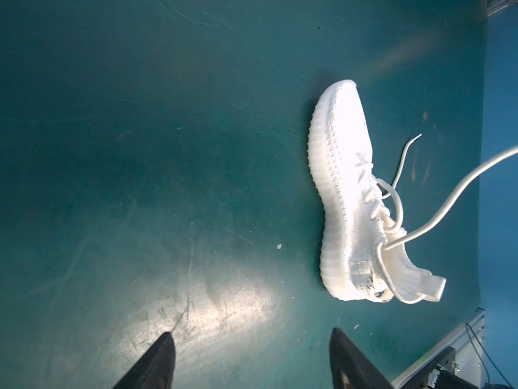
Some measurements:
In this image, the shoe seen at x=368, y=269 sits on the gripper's right.
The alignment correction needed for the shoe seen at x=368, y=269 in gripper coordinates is 12.4 cm to the right and 6.2 cm down.
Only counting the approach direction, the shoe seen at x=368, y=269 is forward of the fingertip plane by 11.3 cm.
